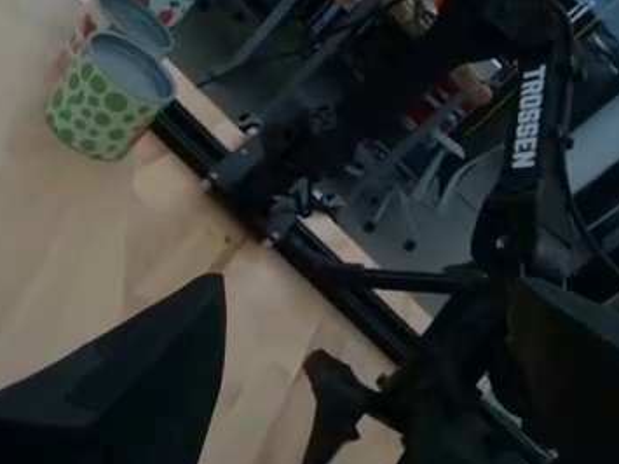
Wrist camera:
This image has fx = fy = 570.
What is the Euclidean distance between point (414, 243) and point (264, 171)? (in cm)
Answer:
272.4
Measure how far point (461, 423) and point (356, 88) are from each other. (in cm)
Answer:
37.8
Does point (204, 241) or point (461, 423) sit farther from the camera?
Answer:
point (204, 241)
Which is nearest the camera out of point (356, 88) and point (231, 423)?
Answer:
point (231, 423)
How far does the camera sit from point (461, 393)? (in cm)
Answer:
41.9
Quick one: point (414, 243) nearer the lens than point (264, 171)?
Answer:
no
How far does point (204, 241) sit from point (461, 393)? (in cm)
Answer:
34.5
